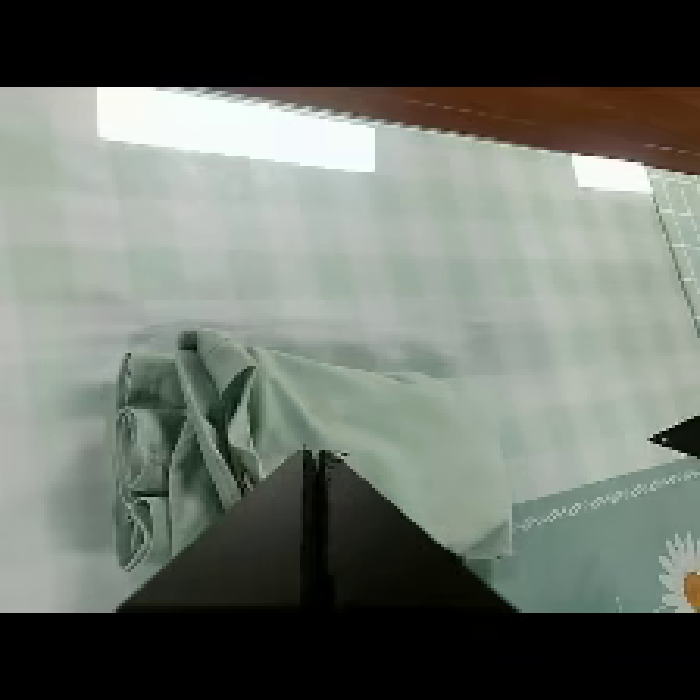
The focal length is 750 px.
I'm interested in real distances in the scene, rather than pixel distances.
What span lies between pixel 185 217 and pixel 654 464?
558 mm

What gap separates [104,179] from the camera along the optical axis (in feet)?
1.701

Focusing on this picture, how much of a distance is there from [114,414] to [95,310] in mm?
69

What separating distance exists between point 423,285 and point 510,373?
0.122 meters

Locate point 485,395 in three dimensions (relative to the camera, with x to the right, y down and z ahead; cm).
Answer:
(14.4, 3.0, 67.5)

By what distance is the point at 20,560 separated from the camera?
1.364ft

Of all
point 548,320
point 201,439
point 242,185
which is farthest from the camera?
point 548,320

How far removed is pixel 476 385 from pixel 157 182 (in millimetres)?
324

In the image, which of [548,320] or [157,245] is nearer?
[157,245]

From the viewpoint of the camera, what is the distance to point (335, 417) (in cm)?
54.5

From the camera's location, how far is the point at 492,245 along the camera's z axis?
74.2cm

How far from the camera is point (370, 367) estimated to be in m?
0.606

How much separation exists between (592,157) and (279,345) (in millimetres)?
547

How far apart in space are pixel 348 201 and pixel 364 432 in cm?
21.0

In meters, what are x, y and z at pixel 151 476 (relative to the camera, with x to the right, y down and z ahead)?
(-0.108, 0.071, 0.467)

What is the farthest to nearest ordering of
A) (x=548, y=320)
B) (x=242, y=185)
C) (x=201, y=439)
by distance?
(x=548, y=320) → (x=242, y=185) → (x=201, y=439)

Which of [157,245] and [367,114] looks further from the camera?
[367,114]

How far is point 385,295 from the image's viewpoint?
0.640 metres

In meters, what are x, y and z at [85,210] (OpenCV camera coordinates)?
(-0.161, -0.101, 0.503)

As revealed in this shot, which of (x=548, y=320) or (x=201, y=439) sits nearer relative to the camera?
(x=201, y=439)

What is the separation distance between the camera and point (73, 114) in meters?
0.520

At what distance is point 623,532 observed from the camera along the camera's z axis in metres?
0.732

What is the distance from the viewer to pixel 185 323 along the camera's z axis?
0.521 m
